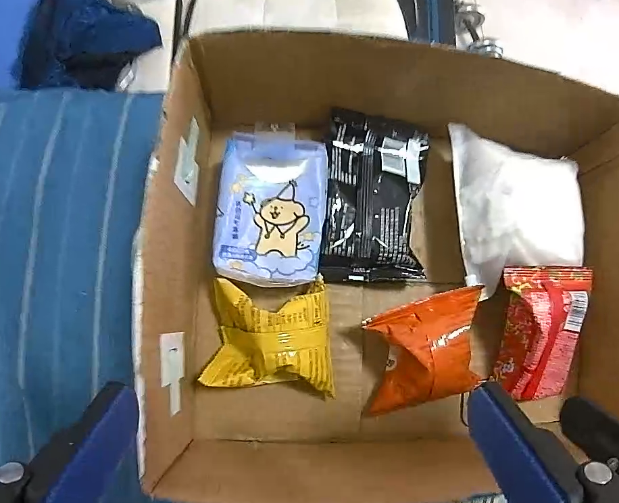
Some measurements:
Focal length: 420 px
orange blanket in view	No
